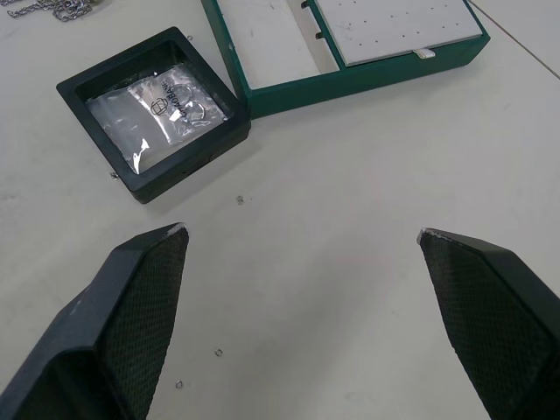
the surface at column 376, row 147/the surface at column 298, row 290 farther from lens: The surface at column 376, row 147.
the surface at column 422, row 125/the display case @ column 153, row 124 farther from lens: The surface at column 422, row 125.
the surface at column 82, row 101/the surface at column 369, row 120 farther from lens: The surface at column 369, row 120.
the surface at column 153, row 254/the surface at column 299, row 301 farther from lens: The surface at column 299, row 301.
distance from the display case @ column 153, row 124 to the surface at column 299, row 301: 11.5 cm.
